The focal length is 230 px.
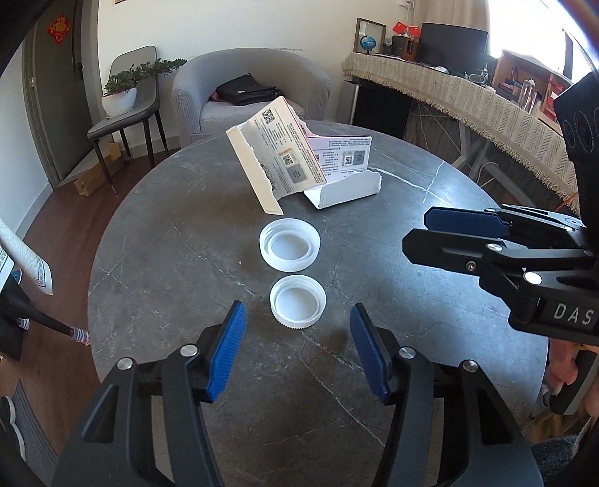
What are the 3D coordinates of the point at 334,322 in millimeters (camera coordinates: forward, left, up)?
(127, -22, -43)

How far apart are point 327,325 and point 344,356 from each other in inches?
0.81

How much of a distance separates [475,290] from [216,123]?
1.01 metres

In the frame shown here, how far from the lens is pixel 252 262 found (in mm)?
151

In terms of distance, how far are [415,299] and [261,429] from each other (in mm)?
122

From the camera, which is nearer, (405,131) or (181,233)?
(181,233)

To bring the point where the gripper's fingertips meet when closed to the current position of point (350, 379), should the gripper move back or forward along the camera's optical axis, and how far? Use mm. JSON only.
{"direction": "back", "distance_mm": 26}

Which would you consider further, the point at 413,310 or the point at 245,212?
the point at 245,212

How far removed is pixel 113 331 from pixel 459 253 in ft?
0.64

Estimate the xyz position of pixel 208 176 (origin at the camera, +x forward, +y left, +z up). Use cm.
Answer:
(21.7, 9.2, 7.4)

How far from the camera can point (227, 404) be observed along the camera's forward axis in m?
0.09

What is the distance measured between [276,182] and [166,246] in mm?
103

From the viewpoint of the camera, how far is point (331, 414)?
0.300 ft

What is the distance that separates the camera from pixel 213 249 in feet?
0.51

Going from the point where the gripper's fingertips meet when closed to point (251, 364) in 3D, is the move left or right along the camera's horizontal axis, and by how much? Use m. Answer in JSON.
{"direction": "left", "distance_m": 0.024}

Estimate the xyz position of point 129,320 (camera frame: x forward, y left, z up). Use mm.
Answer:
(112, 106, -45)

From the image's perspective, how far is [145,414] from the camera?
0.161ft

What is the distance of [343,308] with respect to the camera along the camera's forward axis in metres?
0.13

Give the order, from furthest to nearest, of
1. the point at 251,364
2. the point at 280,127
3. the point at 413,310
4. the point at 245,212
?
the point at 245,212 → the point at 280,127 → the point at 413,310 → the point at 251,364

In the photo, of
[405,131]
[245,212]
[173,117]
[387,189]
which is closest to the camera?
[245,212]

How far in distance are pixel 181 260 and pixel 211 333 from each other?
0.260ft

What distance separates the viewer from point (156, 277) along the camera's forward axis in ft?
0.44

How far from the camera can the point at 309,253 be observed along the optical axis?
6.03 inches

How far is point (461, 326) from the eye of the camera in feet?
0.41

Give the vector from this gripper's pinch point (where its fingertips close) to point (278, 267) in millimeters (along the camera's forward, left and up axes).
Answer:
(15, 12, 23)

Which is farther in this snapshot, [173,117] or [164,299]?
[173,117]

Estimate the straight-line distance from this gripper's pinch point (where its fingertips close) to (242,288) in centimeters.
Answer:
3.5
